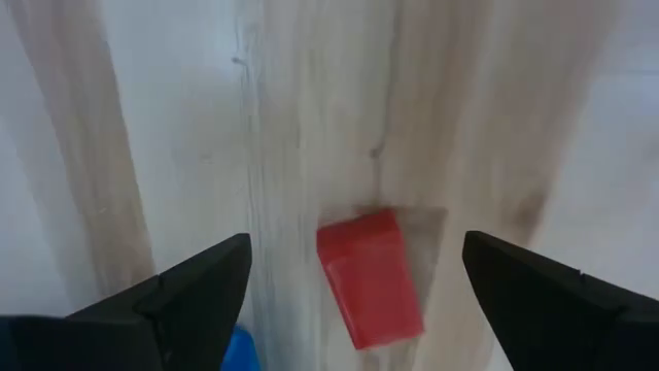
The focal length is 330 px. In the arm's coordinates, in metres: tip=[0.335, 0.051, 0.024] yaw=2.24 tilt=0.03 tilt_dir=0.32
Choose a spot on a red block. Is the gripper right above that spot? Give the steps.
Red block: at (370, 277)
Going straight down, the gripper lands at: (356, 203)
Offset right in the picture ≈ 0.005 m
Offset up in the picture ≈ -0.026 m
Picture right, in the arm's axes = (cos(yaw), sin(yaw)) = (cos(2.24), sin(2.24)) = (-0.620, 0.784)
Picture up, in the arm's axes = (-sin(yaw), cos(yaw)) = (-0.784, -0.620)
Move = offset right · picture right + offset up · picture up = 0.005 · (-0.620, 0.784) + (-0.026) · (-0.784, -0.620) = (0.017, 0.020) m
Target = tip + move = (0.335, 0.051) + (0.017, 0.020) = (0.352, 0.071) m
Distance to move = √(0.017² + 0.020²) = 0.026 m
Lined up (within 0.02 m)? 0.026 ≥ 0.02, so no
